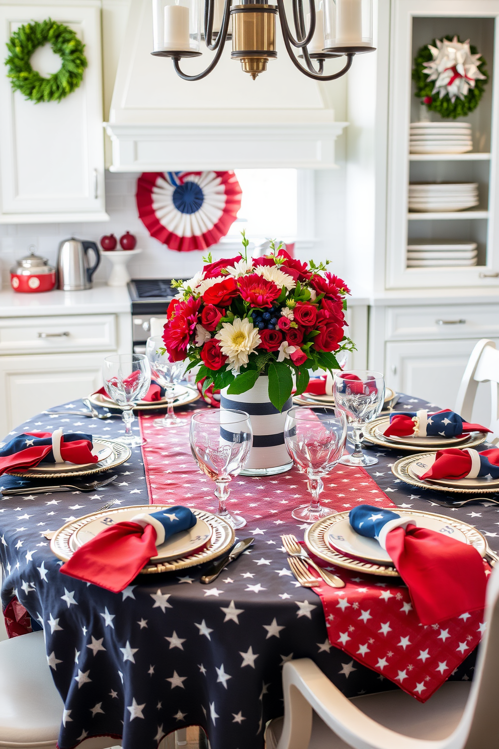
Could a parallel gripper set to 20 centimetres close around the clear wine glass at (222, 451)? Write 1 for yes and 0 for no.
1

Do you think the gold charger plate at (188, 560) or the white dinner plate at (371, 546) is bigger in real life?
The gold charger plate.

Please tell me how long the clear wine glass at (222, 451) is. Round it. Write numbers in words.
Twenty-two centimetres.

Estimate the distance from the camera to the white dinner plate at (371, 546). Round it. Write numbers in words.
Two hundred seven centimetres.

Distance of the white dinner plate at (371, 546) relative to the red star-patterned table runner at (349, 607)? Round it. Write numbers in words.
Sixteen centimetres.

